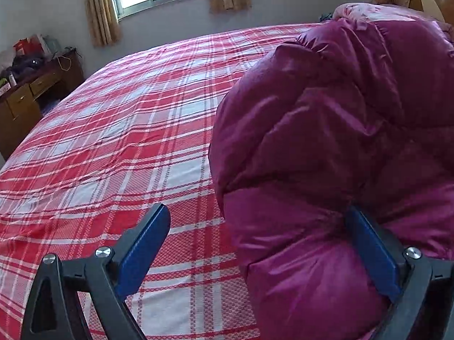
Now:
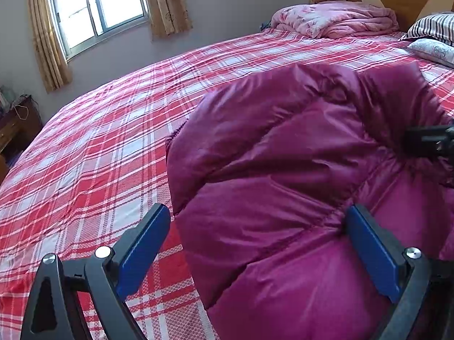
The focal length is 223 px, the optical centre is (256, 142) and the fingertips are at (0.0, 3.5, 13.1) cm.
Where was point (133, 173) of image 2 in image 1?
[193, 132]
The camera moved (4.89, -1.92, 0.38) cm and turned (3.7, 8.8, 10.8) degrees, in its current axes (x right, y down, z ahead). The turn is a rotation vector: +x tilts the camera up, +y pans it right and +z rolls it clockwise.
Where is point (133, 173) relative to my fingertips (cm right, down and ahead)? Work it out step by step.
In image 1: (193, 132)
Lens distortion: too large to triangulate
Depth by eye ≈ 31.0 cm
Right of the camera ≈ -19.4 cm
Down from the camera ≈ 4.8 cm
Offset = (right, down, depth) − fingertips = (-19.4, 4.8, 31.0) − (0.0, 3.5, 13.1) = (-19.4, 1.3, 17.9) cm
Between the fingers? no
